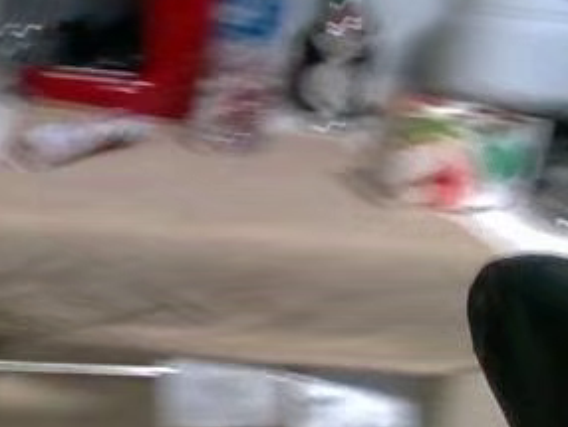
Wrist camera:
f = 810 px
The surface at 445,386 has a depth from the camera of 0.551 m.
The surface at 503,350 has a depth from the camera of 0.099 m.
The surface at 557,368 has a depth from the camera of 0.088 m.
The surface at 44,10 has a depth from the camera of 0.887 m.
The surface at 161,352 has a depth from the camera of 0.471 m.
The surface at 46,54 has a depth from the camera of 0.801 m.
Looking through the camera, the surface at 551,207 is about 0.618 m away.
